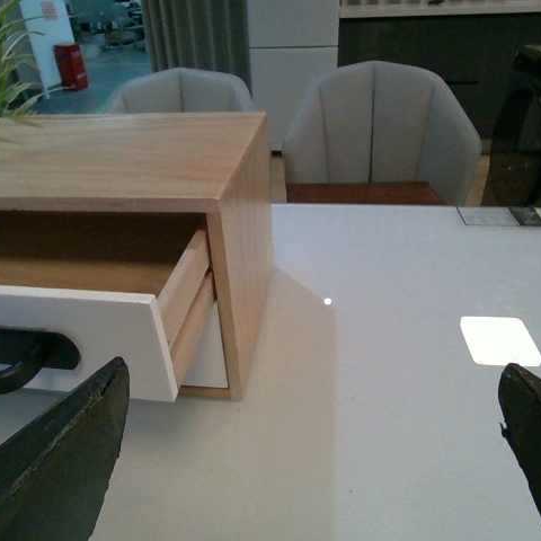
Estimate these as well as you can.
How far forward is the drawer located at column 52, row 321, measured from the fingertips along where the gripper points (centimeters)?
13.5
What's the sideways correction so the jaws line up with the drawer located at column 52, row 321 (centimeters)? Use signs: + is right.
-13.9
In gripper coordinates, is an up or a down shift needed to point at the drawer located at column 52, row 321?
down
